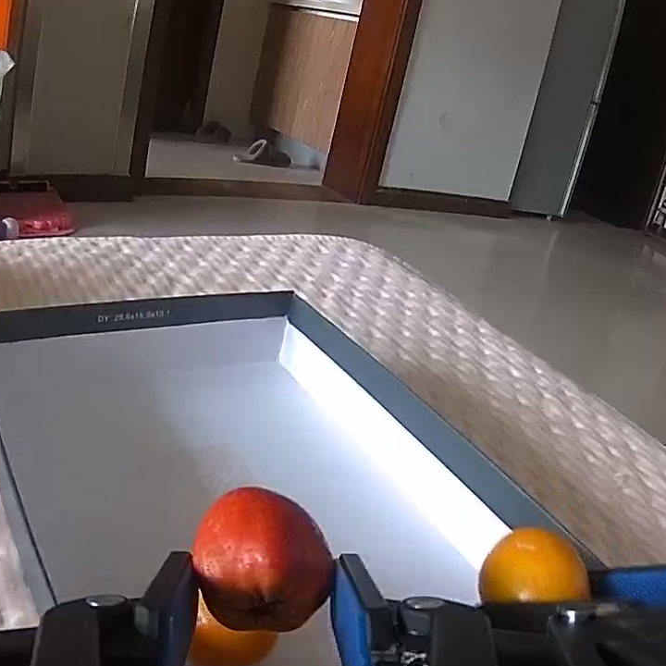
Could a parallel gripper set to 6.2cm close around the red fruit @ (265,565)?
Yes

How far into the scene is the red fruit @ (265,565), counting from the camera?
139mm

